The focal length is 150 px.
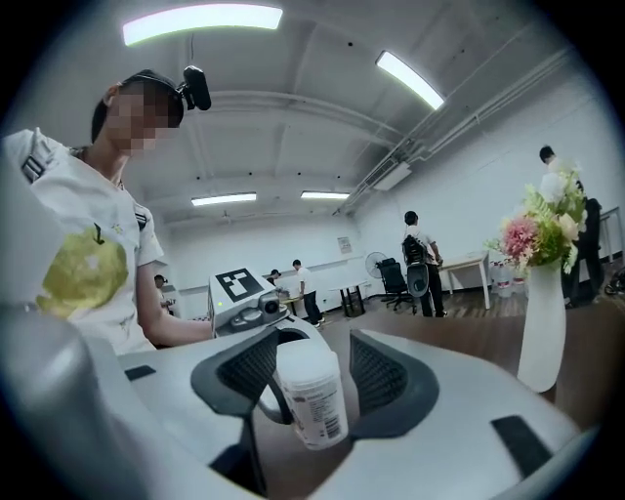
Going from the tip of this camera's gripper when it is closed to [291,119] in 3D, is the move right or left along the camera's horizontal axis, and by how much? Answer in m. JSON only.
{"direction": "left", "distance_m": 0.308}

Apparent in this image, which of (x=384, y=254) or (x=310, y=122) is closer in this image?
(x=310, y=122)

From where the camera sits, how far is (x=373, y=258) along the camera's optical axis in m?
4.029

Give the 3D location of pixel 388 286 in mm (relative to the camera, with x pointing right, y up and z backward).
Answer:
(1688, -681, -3057)

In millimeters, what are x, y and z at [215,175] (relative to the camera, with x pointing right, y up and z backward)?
(-1948, 1623, -2429)

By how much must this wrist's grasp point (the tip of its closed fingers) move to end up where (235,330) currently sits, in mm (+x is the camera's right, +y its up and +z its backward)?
(-83, -34, -45)

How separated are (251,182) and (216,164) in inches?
32.44

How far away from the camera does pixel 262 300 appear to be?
17.7 cm

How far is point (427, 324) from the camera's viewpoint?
1.675 feet

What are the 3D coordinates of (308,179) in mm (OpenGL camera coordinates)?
(-106, 1815, -3243)

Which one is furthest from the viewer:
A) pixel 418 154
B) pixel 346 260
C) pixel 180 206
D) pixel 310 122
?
pixel 346 260

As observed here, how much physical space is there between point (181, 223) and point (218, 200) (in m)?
1.778

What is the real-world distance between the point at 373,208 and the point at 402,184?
44.97 inches

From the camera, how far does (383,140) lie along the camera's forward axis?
2189 mm

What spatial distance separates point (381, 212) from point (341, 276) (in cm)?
218.1

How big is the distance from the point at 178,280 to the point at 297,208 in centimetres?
367.9

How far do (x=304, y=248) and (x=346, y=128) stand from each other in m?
2.972

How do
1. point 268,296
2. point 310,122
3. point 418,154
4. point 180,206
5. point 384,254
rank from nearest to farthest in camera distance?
point 268,296, point 310,122, point 418,154, point 180,206, point 384,254

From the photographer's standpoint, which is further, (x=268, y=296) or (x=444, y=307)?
(x=444, y=307)

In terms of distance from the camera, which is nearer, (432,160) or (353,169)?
(432,160)

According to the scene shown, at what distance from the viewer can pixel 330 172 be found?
10.420 ft

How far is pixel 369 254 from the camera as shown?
4.141 m

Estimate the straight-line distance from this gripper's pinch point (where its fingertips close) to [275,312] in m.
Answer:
0.090

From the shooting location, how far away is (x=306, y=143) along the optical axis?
7.556 ft

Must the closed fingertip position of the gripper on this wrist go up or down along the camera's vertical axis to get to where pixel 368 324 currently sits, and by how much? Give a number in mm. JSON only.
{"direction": "down", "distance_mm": 329}

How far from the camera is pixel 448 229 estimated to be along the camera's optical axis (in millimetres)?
2274

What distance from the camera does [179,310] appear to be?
275.7 centimetres
